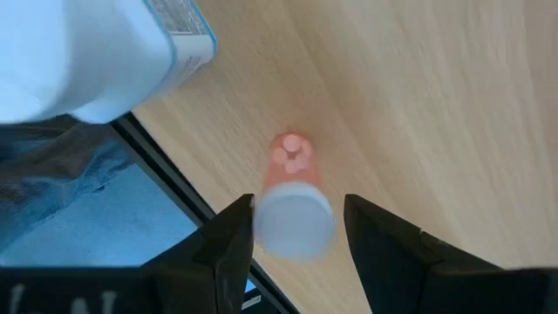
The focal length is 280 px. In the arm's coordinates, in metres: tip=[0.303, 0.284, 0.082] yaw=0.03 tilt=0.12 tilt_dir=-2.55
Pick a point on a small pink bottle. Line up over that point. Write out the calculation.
Small pink bottle: pixel (293, 196)
Where the gripper would land: (306, 205)
Offset right in the image ≈ -0.005 m
Offset up in the image ≈ 0.015 m
Image right, in the arm's axes = (cos(yaw), sin(yaw)) = (cos(0.03), sin(0.03)) = (1.000, 0.030)
Image up, in the arm's axes = (-sin(yaw), cos(yaw)) = (-0.030, 1.000)
Move = offset right × image right + offset up × image up = -0.005 × (1.000, 0.030) + 0.015 × (-0.030, 1.000) = (-0.005, 0.015) m
Target = tip + move = (0.303, 0.284) + (-0.005, 0.015) = (0.298, 0.299) m
Length of the move = √((-0.005)² + 0.015²) = 0.016 m
Lined up before moving (within 0.02 m)? 0.016 < 0.02, so yes
